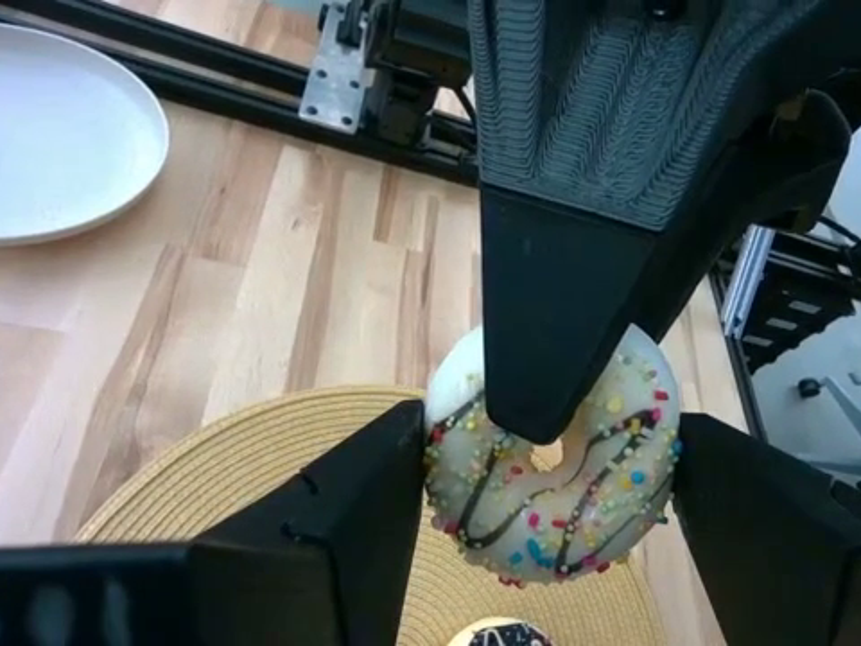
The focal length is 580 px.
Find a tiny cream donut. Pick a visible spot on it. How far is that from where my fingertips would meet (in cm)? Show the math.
Where the fingertips would meet: pixel (553, 430), depth ≈ 11.0 cm
Tiny cream donut: pixel (540, 526), depth ≈ 9.5 cm
Forward = object depth - fingertip depth = 9.5 - 11.0 = -1.5 cm
Right of the fingertips ≈ -0.3 cm
Down from the fingertips ≈ 1.3 cm
Straight-line distance = sqrt(forward^2 + right^2 + down^2) = sqrt((-1.5)^2 + (-0.3)^2 + 1.3^2) = 2.0 cm
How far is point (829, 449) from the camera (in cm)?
180.3
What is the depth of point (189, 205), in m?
0.43
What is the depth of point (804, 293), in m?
0.70
